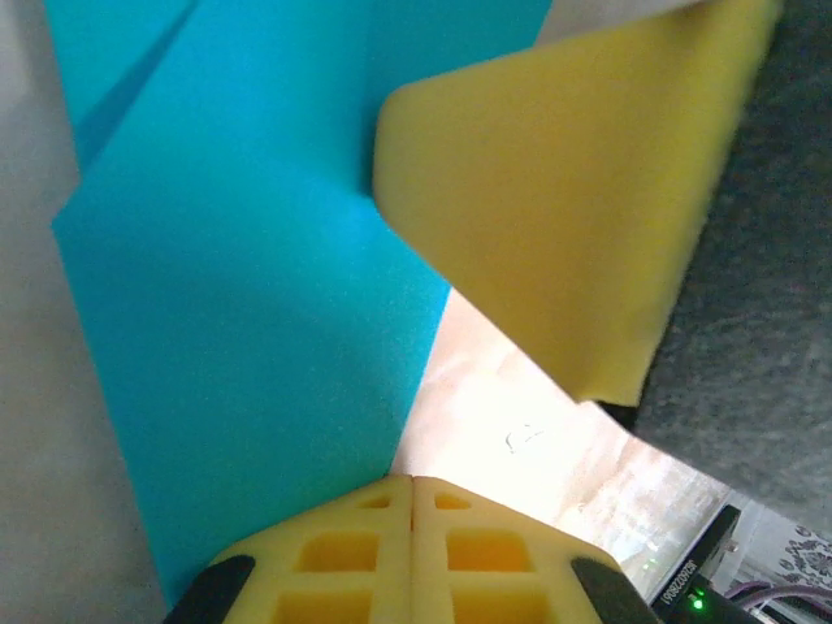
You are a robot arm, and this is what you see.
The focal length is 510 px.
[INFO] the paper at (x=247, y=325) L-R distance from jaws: Left by 0.7 in
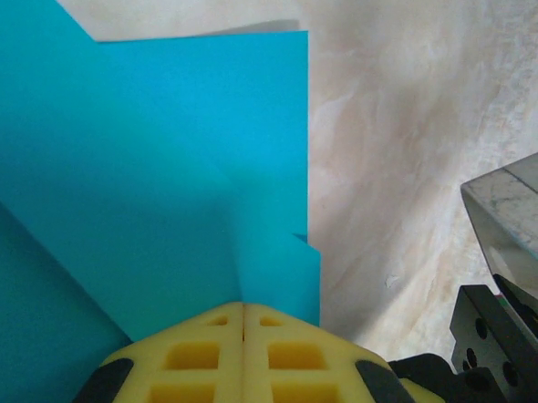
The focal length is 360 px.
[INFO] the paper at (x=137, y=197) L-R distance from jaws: Left by 0.7 in
